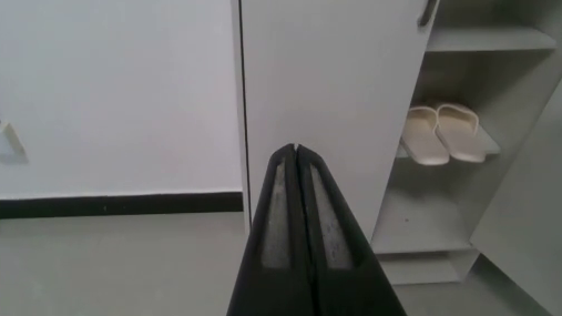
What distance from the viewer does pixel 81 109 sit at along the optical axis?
2.947 ft

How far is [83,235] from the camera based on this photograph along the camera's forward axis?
3.476ft

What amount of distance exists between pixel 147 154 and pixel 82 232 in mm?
334

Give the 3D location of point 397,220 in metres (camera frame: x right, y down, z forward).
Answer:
(0.302, 0.162, 0.954)

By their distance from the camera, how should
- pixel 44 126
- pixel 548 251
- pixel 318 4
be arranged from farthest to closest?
pixel 44 126, pixel 548 251, pixel 318 4

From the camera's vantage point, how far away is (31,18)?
29.95 inches

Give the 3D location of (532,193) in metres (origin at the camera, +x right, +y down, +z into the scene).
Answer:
(0.495, 0.070, 0.729)

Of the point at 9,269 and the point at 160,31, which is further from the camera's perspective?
the point at 9,269

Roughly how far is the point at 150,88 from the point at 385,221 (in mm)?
681

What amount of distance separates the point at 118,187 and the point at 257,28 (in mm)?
770

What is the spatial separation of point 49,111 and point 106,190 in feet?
0.93

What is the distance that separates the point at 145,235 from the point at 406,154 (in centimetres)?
76.8

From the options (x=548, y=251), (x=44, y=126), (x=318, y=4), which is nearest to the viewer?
(x=318, y=4)

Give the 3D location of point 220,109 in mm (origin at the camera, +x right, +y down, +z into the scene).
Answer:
(-158, -125, 938)

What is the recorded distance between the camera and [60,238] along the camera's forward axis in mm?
1047

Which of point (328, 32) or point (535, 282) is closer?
point (328, 32)

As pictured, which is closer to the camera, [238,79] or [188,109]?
[238,79]

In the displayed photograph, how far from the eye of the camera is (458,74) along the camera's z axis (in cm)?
94.1

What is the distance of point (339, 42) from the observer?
0.54 metres

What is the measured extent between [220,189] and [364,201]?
49.8 centimetres

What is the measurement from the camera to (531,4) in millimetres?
718

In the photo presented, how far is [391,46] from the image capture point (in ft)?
1.80

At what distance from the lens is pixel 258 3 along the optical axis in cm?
48.5
